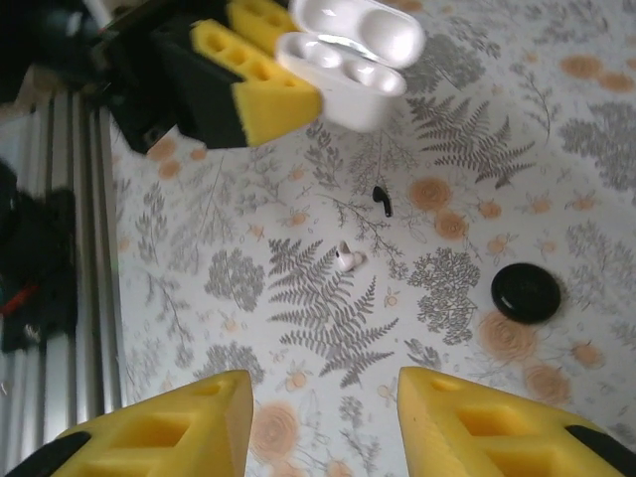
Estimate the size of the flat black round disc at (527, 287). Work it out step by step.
Actual size ≈ 4.7 cm
Opposite edges: (514, 321), (537, 265)
Size in pixels = sqrt((537 - 514)^2 + (321 - 265)^2) = 61 px
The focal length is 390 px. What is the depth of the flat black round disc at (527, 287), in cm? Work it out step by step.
Distance = focal length * actual size / size in pixels = 390 * 4.7 / 61 = 30.0 cm
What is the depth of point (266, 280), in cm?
36.2
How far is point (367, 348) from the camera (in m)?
0.313
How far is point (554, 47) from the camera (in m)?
0.449
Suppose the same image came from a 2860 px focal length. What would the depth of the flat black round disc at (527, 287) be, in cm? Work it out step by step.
Distance = focal length * actual size / size in pixels = 2860 * 4.7 / 61 = 220.4 cm
